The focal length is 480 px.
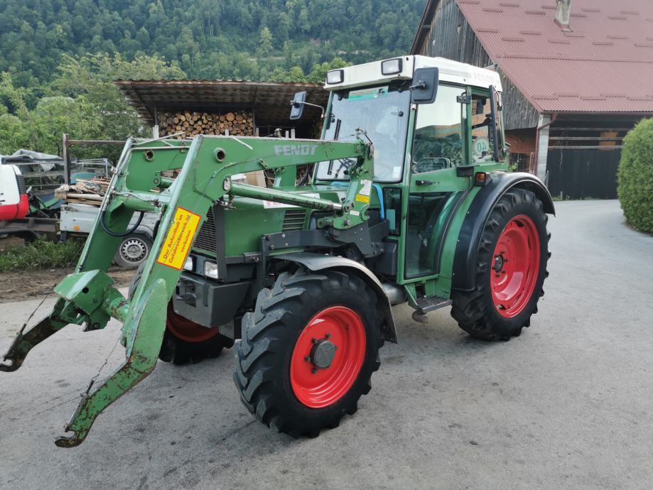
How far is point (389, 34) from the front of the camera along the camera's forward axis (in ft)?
179

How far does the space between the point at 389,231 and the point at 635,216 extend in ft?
29.4

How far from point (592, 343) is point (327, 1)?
73314 millimetres

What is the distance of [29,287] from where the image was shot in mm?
6566

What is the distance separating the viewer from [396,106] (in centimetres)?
378

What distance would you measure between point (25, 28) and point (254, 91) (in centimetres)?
4554

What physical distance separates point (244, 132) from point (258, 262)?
8904 mm

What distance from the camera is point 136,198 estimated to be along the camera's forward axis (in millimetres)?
3174

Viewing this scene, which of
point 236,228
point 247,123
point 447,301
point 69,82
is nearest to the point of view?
point 236,228

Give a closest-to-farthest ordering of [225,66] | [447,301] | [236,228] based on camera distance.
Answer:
[236,228] → [447,301] → [225,66]

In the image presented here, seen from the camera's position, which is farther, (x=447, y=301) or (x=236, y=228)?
(x=447, y=301)

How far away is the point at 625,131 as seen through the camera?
17.8 metres

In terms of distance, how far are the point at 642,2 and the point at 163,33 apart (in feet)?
162

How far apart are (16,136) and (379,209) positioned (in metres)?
18.9

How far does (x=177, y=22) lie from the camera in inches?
2331

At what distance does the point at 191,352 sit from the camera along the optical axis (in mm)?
3971

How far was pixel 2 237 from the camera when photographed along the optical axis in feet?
26.8

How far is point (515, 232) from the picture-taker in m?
4.64

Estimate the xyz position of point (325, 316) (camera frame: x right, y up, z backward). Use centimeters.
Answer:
(0, -45, -301)

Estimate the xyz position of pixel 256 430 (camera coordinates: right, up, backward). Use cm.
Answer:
(-44, -117, -298)

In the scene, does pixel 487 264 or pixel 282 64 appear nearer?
pixel 487 264

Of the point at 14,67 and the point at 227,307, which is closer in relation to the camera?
the point at 227,307

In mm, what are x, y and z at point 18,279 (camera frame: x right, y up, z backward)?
(-4486, -503, -6938)
